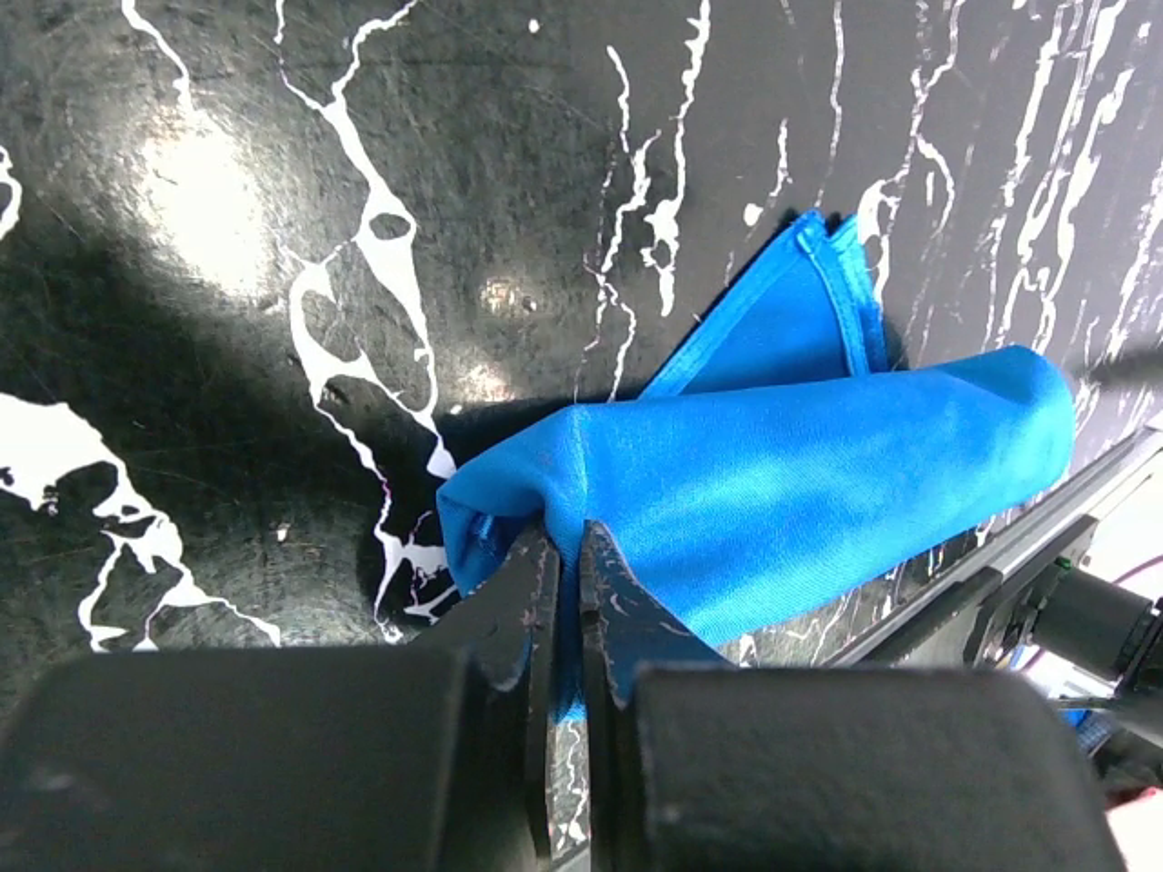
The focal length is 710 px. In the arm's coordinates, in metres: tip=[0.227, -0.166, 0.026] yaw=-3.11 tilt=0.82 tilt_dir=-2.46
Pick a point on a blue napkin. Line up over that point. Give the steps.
Blue napkin: at (776, 471)
Spot straight below the gripper: (575, 534)
Offset right in the image ≈ 0.057 m
Offset up in the image ≈ 0.002 m
Image right, in the arm's axes = (cos(yaw), sin(yaw)) = (cos(-3.11), sin(-3.11)) = (-1.000, -0.032)
Image up, in the arm's axes = (-sin(yaw), cos(yaw)) = (0.032, -1.000)
Move = offset right * image right + offset up * image up = 0.057 * (-1.000, -0.032) + 0.002 * (0.032, -1.000) = (-0.057, -0.004) m
Target = tip + move = (0.227, -0.166) + (-0.057, -0.004) = (0.170, -0.170) m
Length of the move = sqrt((-0.057)^2 + (-0.004)^2) = 0.057 m
Lined up before moving (within 0.02 m)? 0.057 >= 0.02, so no
